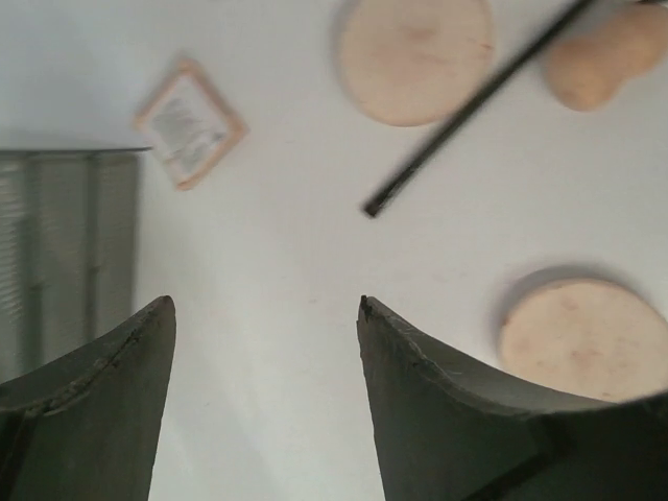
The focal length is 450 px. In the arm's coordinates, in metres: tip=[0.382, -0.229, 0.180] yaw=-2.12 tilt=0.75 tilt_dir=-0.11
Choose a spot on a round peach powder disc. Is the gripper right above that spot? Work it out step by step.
Round peach powder disc: at (589, 341)
Spot straight below the gripper: (363, 227)
Gap right in the picture ≈ 0.136 m
Gap up in the picture ≈ -0.059 m
Picture right, in the arm's axes = (cos(yaw), sin(yaw)) = (cos(-2.12), sin(-2.12)) = (-0.522, -0.853)
Picture up, in the arm's axes = (-sin(yaw), cos(yaw)) = (0.853, -0.522)
Move = gap right × picture right + gap up × picture up = 0.136 × (-0.522, -0.853) + (-0.059) × (0.853, -0.522) = (-0.121, -0.085) m
New position = tip + move = (0.382, -0.229) + (-0.121, -0.085) = (0.261, -0.314) m
Length of the move = √((-0.121)² + (-0.085)²) = 0.148 m
Lined up (within 0.02 m)? 0.148 ≥ 0.02, so no
